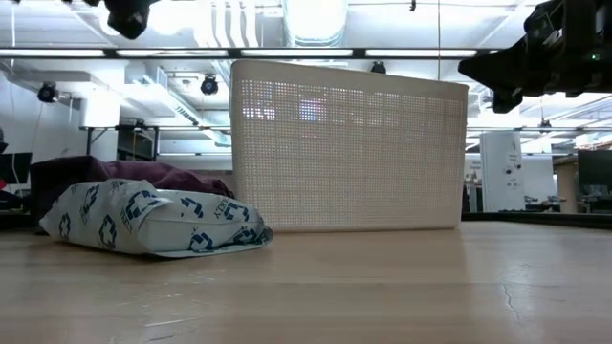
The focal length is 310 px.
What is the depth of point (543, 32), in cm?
39.1
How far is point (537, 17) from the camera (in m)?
0.394
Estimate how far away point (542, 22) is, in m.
0.388
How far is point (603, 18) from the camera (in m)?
0.374
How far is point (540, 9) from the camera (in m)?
0.385
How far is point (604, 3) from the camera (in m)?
0.375
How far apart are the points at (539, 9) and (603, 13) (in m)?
0.070
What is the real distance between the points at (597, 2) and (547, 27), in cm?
7.5
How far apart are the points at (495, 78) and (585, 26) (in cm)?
9.8
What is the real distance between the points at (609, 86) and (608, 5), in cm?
10.0
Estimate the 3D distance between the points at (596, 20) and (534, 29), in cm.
6.6
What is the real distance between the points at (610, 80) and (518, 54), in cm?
9.9
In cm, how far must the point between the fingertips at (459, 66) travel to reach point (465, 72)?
1.1
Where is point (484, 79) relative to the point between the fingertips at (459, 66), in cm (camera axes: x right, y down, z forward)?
2.9, 1.9, -0.5
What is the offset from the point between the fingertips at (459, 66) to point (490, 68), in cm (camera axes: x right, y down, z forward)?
2.7, 1.0, -2.2
